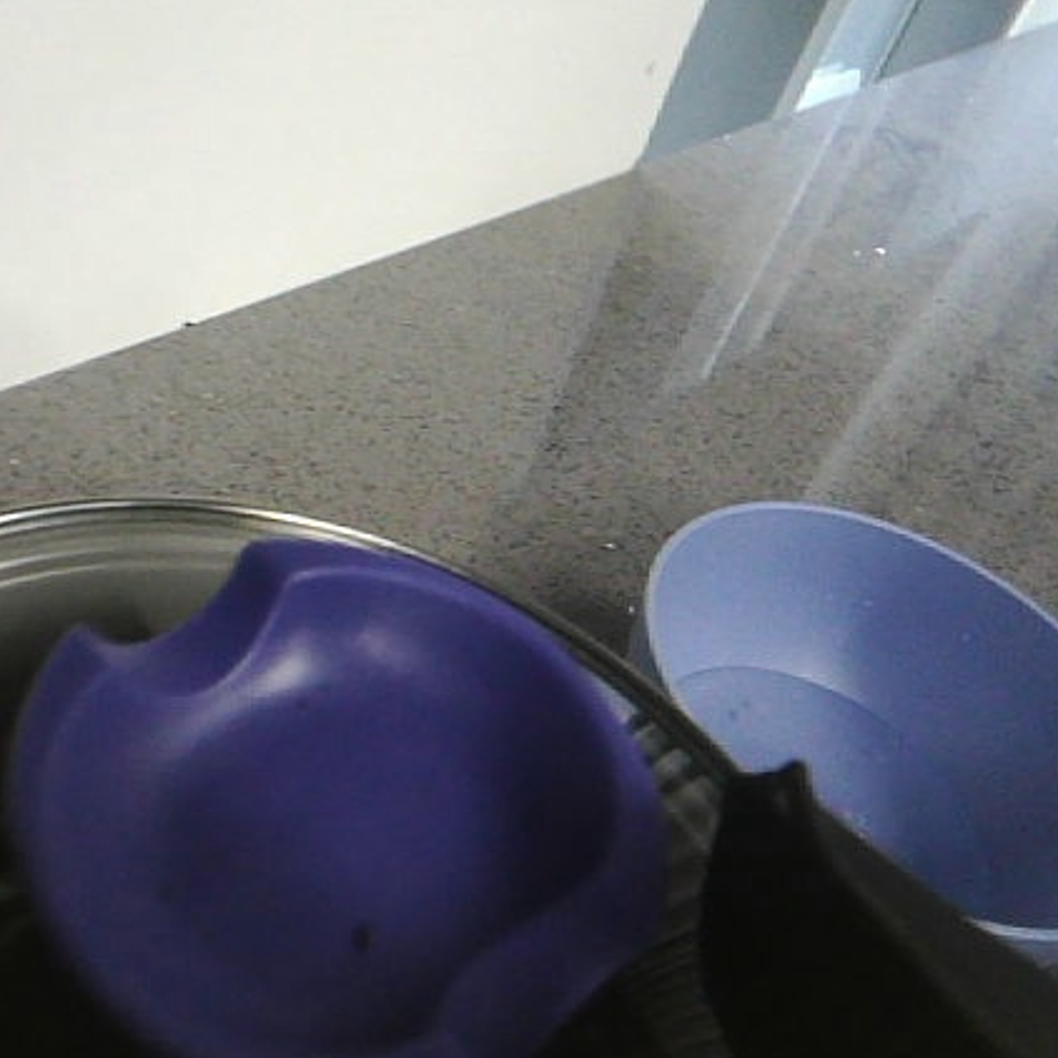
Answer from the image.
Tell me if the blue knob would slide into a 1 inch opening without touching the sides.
no
